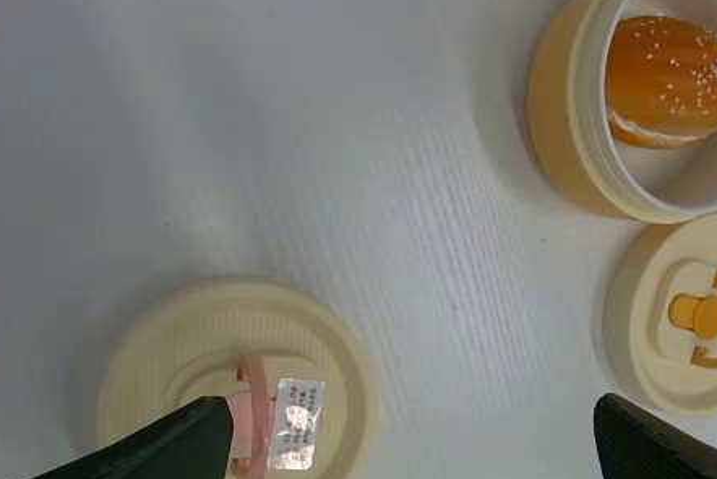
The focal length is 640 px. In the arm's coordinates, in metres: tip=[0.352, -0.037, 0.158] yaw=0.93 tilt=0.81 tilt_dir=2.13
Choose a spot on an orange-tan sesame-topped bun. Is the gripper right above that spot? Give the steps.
Orange-tan sesame-topped bun: pixel (677, 77)
Where the gripper would land: (302, 340)
Offset right in the image ≈ 0.151 m
Offset up in the image ≈ 0.108 m
Image right, in the arm's axes = (cos(yaw), sin(yaw)) = (cos(0.93), sin(0.93)) = (0.598, 0.802)
Image up, in the arm's axes = (-sin(yaw), cos(yaw)) = (-0.802, 0.598)
Move = offset right * image right + offset up * image up = 0.151 * (0.598, 0.802) + 0.108 * (-0.802, 0.598) = (0.004, 0.186) m
Goal = tip + move = (0.352, -0.037) + (0.004, 0.186) = (0.356, 0.149) m
Distance to move = sqrt(0.004^2 + 0.186^2) = 0.186 m
Lined up (within 0.02 m)? 0.186 >= 0.02, so no
